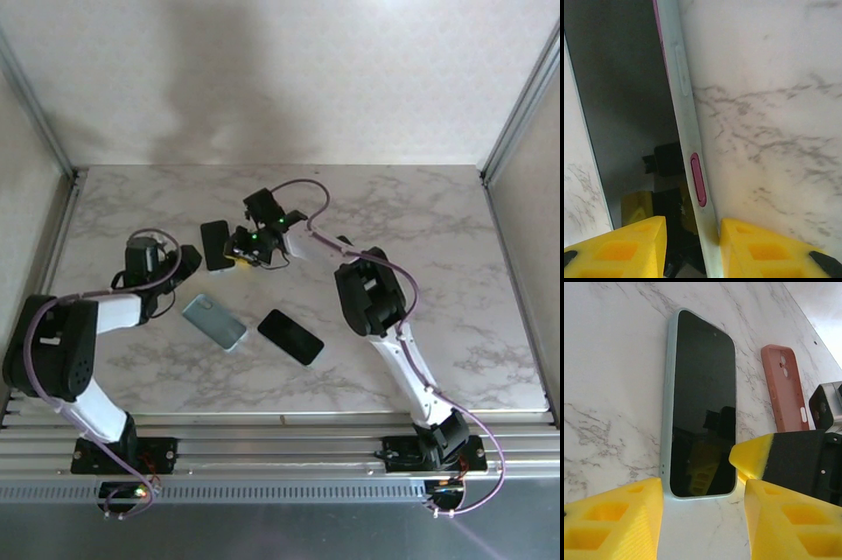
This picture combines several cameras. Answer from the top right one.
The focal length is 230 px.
* **the pink button at (698, 187) distance from the dark screen at (617, 116):** 0.053 m
* **the dark screen at (617, 116) camera depth:** 0.107 m
* **viewer distance to the pink button at (698, 187):** 0.088 m
